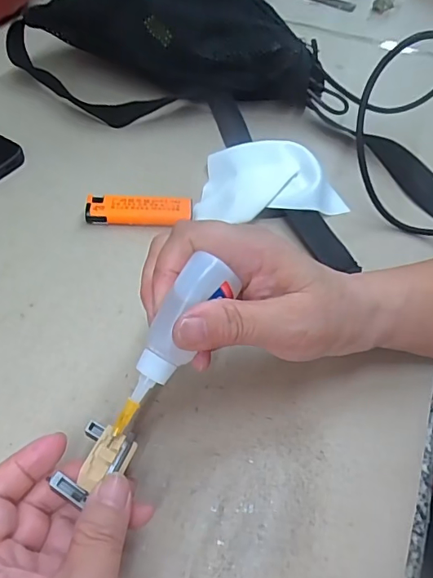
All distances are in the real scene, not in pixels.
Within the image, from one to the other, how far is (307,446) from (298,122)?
0.322 metres

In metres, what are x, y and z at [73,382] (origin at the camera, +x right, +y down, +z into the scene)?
(-0.085, 0.056, 0.270)

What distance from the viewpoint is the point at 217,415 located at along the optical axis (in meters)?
0.265

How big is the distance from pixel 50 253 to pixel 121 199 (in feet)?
0.220

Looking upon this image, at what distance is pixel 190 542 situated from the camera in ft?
0.730

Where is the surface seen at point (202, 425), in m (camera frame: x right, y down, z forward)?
(-0.008, 0.077, 0.260)

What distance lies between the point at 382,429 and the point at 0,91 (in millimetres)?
459

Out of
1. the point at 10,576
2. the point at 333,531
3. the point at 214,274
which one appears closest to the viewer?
the point at 10,576

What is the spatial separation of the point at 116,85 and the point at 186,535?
0.427 metres

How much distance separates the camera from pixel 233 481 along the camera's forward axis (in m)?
0.243

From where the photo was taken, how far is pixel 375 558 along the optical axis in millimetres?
229

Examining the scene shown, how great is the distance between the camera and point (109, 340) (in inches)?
11.48

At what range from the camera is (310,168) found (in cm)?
38.7

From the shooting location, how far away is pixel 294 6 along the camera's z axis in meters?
0.651

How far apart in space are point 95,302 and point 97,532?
0.537 feet

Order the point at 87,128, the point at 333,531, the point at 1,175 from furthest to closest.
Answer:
the point at 87,128
the point at 1,175
the point at 333,531

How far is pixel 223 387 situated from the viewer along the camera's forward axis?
0.276 m

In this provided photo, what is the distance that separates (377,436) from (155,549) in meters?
0.136

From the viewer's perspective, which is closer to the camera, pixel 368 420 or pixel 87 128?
pixel 368 420

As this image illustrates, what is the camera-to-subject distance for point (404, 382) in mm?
294

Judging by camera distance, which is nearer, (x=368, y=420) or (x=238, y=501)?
(x=238, y=501)

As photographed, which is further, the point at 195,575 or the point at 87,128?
the point at 87,128

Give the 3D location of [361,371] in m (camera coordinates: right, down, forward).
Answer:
(0.088, 0.051, 0.293)
